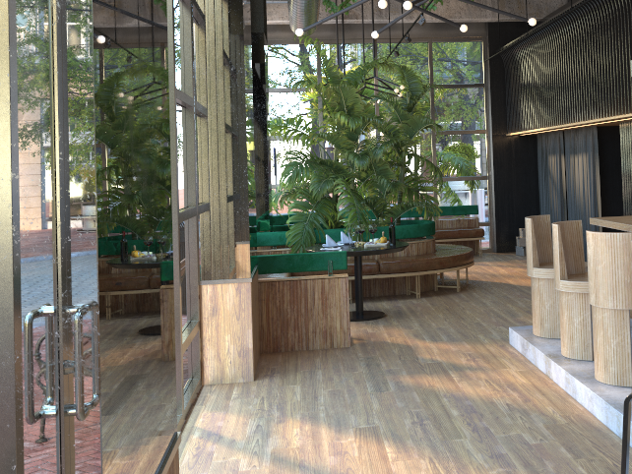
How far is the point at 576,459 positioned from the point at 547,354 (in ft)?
6.12

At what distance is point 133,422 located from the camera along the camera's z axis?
224cm

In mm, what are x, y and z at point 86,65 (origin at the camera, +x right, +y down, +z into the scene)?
(-468, -355, 1851)

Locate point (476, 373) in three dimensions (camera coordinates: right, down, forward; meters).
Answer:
(1.22, 1.03, 6.67)

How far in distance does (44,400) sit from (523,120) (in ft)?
41.3

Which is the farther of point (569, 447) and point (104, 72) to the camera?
point (569, 447)

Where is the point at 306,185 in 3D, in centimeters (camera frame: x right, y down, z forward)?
(-11, -66, 1125)

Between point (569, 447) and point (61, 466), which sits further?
point (569, 447)

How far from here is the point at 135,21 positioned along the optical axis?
2307 millimetres

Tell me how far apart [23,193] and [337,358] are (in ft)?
19.1

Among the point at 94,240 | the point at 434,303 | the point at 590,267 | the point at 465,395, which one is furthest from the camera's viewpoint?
the point at 434,303

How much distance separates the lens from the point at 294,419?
5835mm

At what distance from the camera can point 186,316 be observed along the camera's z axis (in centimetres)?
660

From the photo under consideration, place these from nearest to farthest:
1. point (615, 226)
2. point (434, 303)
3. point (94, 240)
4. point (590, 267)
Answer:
point (94, 240), point (590, 267), point (615, 226), point (434, 303)

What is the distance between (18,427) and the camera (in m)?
1.91

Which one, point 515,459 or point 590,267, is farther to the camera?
point 590,267

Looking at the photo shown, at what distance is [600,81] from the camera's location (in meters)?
9.95

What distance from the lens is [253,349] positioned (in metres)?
6.98

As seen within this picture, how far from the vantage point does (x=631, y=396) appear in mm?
3404

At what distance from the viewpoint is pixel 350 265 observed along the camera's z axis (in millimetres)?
10307

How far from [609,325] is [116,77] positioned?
420 centimetres

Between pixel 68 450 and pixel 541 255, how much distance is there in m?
5.92

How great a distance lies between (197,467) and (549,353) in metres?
2.78
